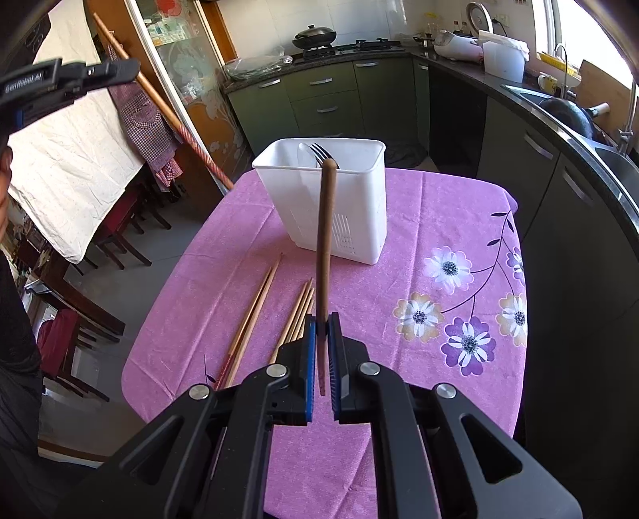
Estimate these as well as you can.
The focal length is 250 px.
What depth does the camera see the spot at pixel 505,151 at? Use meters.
roughly 0.603 meters
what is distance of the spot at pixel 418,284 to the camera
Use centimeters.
roughly 30.1 centimeters
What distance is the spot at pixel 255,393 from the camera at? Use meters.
roughly 0.064 meters
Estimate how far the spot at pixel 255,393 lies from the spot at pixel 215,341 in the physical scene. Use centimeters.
roughly 29.9 centimeters
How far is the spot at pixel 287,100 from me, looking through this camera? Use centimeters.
roughly 141.4 centimeters
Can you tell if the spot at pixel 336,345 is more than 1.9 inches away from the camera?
yep
